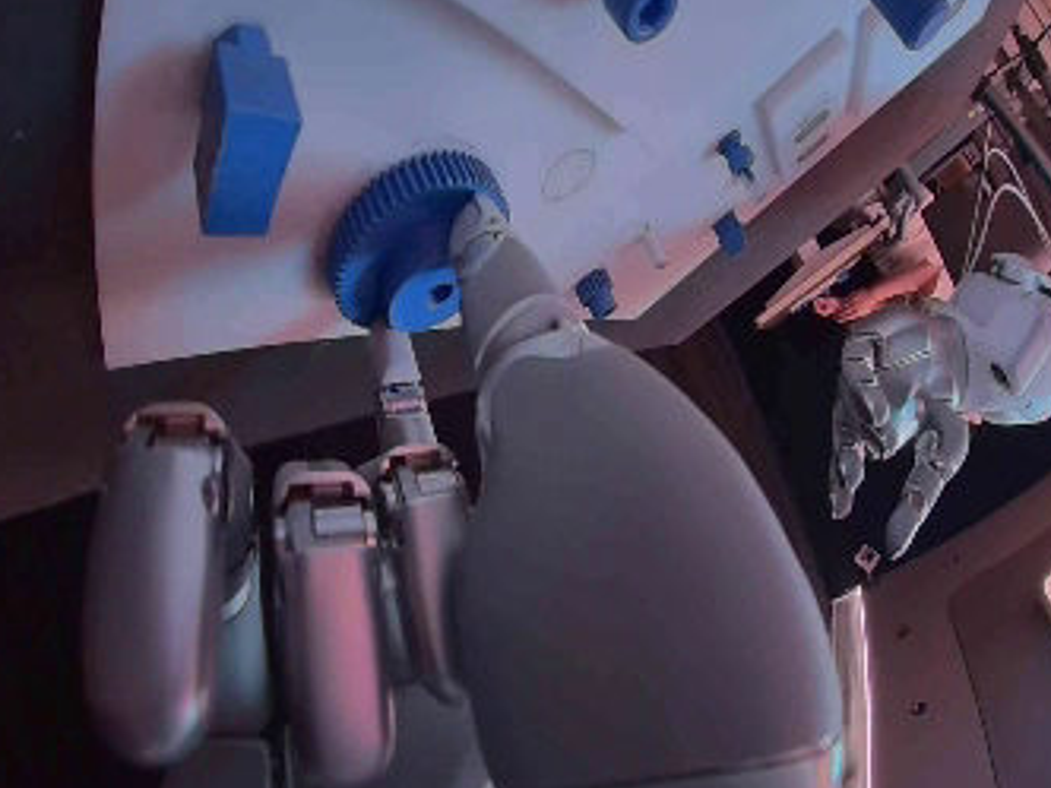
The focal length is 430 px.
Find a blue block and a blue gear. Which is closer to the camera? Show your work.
Blue block: pixel (251, 121), depth ≈ 5.0 cm
Blue gear: pixel (387, 254), depth ≈ 11.5 cm
Compare the depths: 5.0 < 11.5
Closer: blue block
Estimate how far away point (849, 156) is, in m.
0.288
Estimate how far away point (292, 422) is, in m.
0.211
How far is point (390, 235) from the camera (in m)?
0.110
